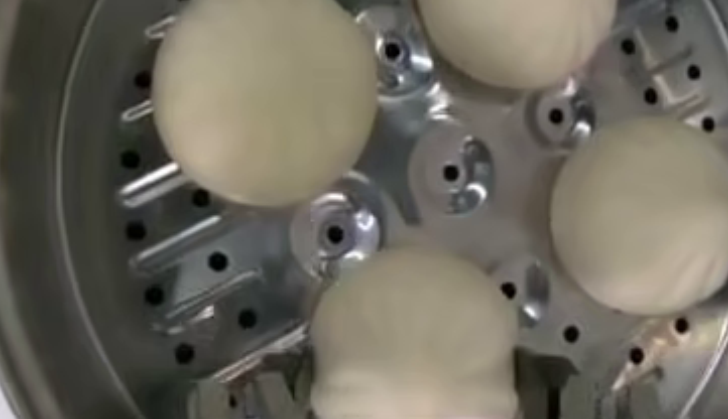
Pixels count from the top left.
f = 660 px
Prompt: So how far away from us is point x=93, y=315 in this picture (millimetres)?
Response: 217 mm from the camera.

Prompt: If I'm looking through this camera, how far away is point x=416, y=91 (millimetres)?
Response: I'd say 250 mm.

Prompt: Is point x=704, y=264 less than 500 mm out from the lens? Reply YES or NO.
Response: YES

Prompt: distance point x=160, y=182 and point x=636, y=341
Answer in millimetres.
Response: About 199 mm apart.

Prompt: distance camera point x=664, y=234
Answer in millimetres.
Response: The camera is 225 mm from point x=664, y=234.

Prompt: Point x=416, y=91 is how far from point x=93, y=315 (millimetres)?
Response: Best guess: 138 mm.

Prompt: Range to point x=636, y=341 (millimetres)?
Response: 270 mm.

